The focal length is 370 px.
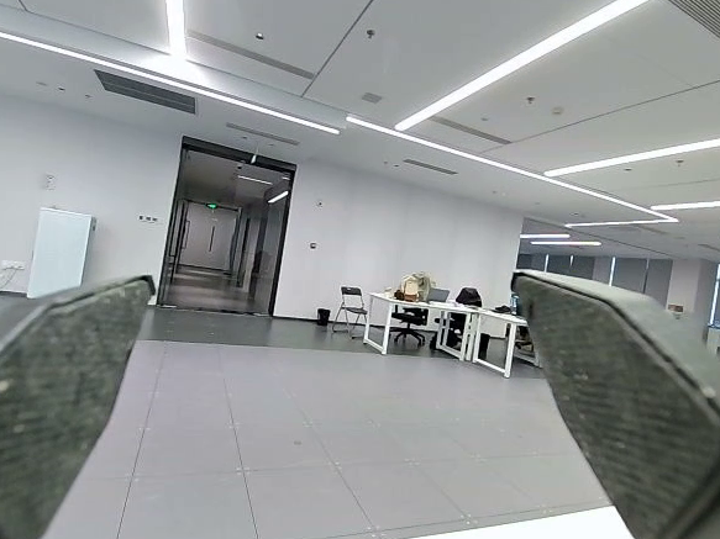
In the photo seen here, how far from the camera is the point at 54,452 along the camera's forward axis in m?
0.062

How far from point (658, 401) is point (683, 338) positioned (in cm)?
1.0

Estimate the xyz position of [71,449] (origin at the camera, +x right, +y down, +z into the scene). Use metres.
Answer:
(-0.052, 0.032, 0.066)

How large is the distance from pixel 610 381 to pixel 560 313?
17 millimetres

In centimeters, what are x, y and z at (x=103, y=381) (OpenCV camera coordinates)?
(-5.2, 2.3, 7.6)

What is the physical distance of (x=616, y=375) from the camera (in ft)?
0.199

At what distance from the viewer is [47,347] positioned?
2.35 inches

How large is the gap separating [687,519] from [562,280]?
0.043 m

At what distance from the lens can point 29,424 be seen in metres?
0.057

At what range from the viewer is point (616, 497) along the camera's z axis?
2.49 inches

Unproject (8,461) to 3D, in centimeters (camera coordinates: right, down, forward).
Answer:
(-5.2, 2.9, 5.4)

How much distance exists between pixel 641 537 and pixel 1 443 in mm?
97

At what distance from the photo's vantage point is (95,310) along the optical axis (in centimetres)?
7.2

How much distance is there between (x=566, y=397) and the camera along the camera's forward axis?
2.96 inches

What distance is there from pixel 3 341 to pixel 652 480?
97 mm

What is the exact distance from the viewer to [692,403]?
0.049 metres

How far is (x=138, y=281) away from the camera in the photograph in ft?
0.292
